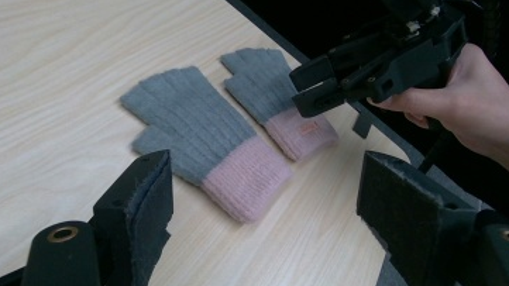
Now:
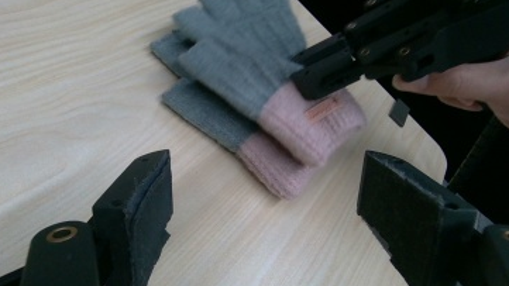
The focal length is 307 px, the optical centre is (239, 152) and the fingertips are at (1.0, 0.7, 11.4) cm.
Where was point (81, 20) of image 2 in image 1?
[58, 85]
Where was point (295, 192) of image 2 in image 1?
[252, 217]
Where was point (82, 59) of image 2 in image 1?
[61, 121]
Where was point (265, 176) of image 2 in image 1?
[226, 205]
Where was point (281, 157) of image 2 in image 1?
[239, 186]
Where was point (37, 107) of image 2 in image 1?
[25, 169]
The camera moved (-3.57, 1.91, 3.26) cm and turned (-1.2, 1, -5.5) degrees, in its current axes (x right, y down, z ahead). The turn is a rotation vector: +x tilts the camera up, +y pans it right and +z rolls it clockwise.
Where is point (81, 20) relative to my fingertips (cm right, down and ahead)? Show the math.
Same point in image 1: (58, 85)
Lens distortion: small
Without the rotation = (58, 85) rotated by (1.2, -1, 5.5) degrees = (57, 60)
Parallax in y = 60 - 20 = 40 px
Pixels from centre = 60 - 152 = -92 px
Depth = (focal length · move down - pixels from centre · move ahead) / parallax = (307 · 1.91 - (-92) · 3.26) / 40 = (586.37 - (-299.92)) / 40 = 886.29 / 40 = 22.2 cm
Right of the camera ≈ -11.6 cm
Down from the camera ≈ -9.6 cm
From the fingertips = (right, down, depth) - fingertips = (-11.6, -9.6, 22.2) - (1.0, 0.7, 11.4) = (-12.6, -10.3, 10.8) cm
Between the fingers? no
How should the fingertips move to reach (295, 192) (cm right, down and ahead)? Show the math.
Same point in image 1: (252, 217)
Lens distortion: small
Without the rotation = (252, 217) rotated by (1.2, -1, 5.5) degrees = (241, 211)
Parallax in x = 241 - 295 = -54 px
Pixels from centre = 241 - 239 = 2 px
Depth = (focal length · move right - pixels from centre · move ahead) / parallax = (307 · (-3.57) - 2 · 3.26) / (-54) = (-1095.99 - 6.52) / (-54) = -1102.51 / (-54) = 20.4 cm
Right of the camera = (x - centre x) · depth / focal length = (295 - 239) · 20.4 / 307 = 3.7 cm
Down from the camera = (y - centre y) · depth / focal length = (192 - 152) · 20.4 / 307 = 2.7 cm
From the fingertips = (right, down, depth) - fingertips = (3.7, 2.7, 20.4) - (1.0, 0.7, 11.4) = (2.7, 2.0, 9.0) cm
Between the fingers? no
